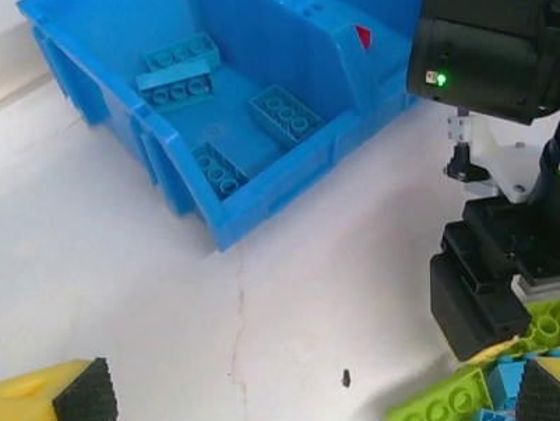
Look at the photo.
Find the lime green brick at (435,414) in the image. Is the blue brick at (285,119) to the right or left of it?
A. left
B. right
A.

Considering only the image's vertical axis, to reach the blue brick at (285,119), which way does the lime green brick at (435,414) need to move?
A. down
B. up
B.

